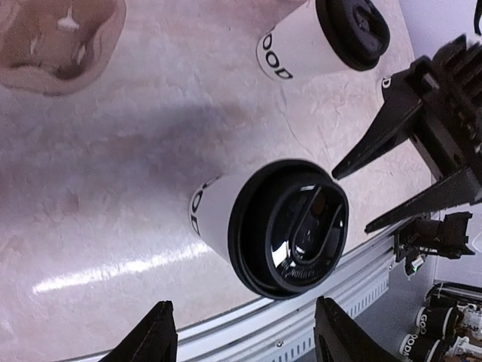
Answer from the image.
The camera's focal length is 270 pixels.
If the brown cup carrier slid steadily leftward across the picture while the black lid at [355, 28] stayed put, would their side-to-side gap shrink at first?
no

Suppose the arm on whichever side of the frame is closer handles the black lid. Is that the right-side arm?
yes

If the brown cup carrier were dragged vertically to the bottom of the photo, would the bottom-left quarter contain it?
yes

